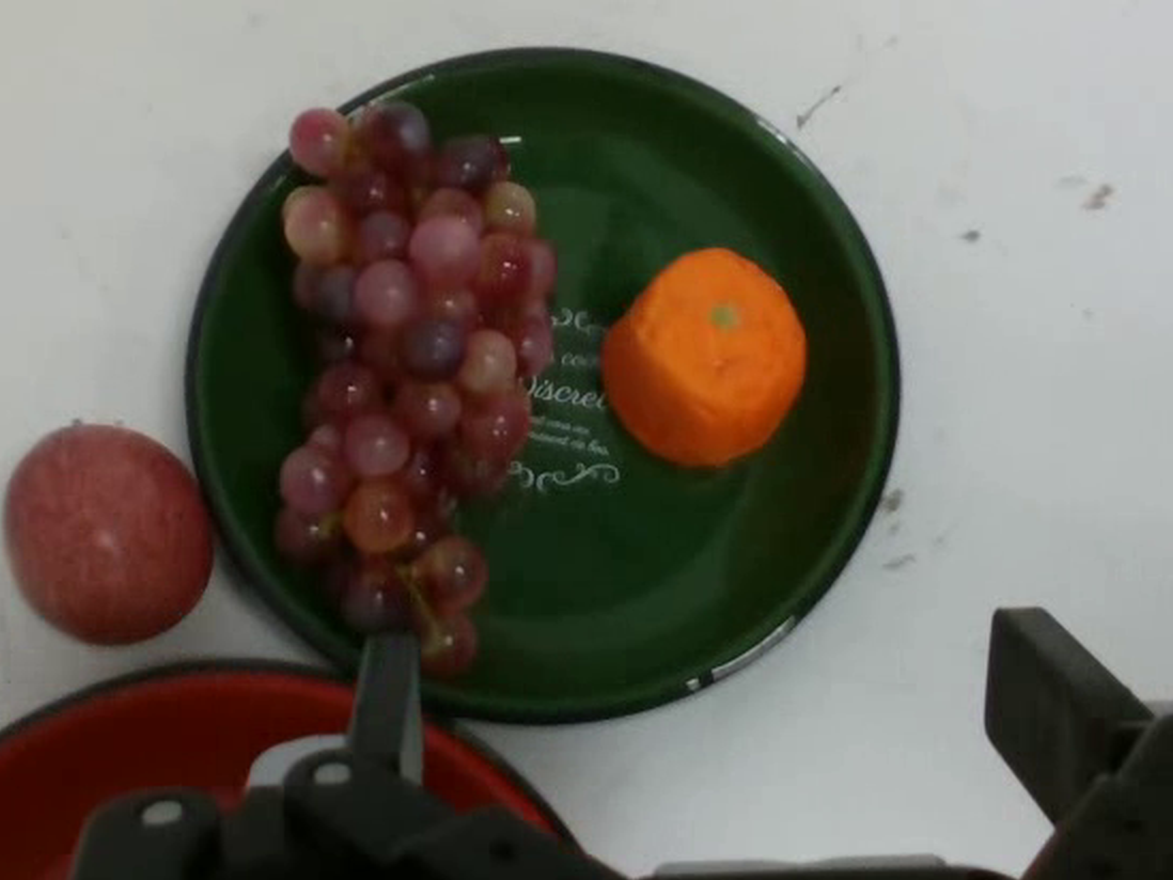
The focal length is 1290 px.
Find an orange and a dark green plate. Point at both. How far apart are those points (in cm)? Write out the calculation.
Orange: at (704, 355), depth ≈ 38.5 cm
Dark green plate: at (704, 579), depth ≈ 41.2 cm
Difference across the image ≈ 6.9 cm
Depth difference = 41.2 - 38.5 = 2.7 cm
Distance = √(difference across the image² + depth difference²) = √(6.9² + 2.7²) = 7.4 cm
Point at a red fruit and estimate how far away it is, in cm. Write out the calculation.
Location: (112, 532)
Edge pixels: (110, 426), (110, 646)
Size in pixels = 646 - 426 = 220 px
Real size ≈ 6.5 cm
Distance = focal length × real size / size in pixels = 1290 × 6.5 / 220 = 38.1 cm
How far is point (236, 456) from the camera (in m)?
0.403
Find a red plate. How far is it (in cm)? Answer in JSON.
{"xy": [1, 857], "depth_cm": 38.4}
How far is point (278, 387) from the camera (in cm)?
42.3
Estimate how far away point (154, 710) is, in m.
0.379
